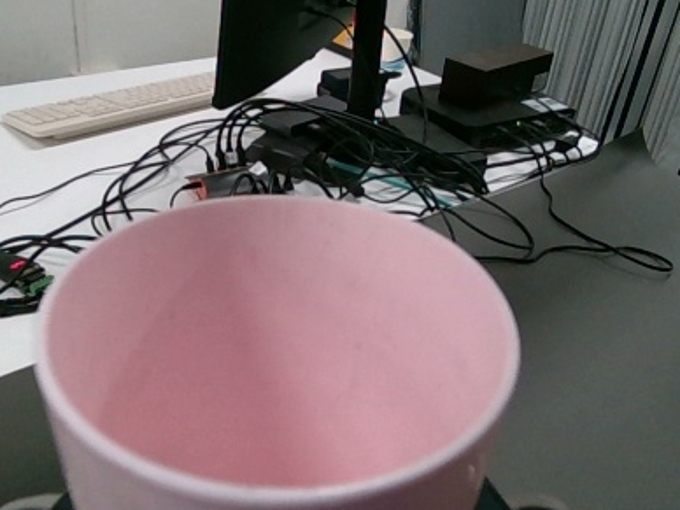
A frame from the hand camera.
In this image, is point (x=642, y=148) over 300 centimetres away from the camera? No.
How far away from the viewer does point (x=609, y=35) sit? [centimetres] Leave out the unit. 225.8
So which is further, point (x=512, y=269) or point (x=458, y=423)? point (x=512, y=269)
Where along the depth axis is point (x=111, y=396), counting from the camera? [centimetres] Leave out the unit. 12.2
Could you tell me how far apart point (x=637, y=425) and point (x=609, y=35) really are? [centimetres] Leave out the unit. 198.3
Point (x=612, y=314) or point (x=637, y=425), farther from camera? point (x=612, y=314)
Could you work out the distance between point (x=612, y=314) and point (x=458, y=423)? [centimetres] Leave out the unit. 67.8
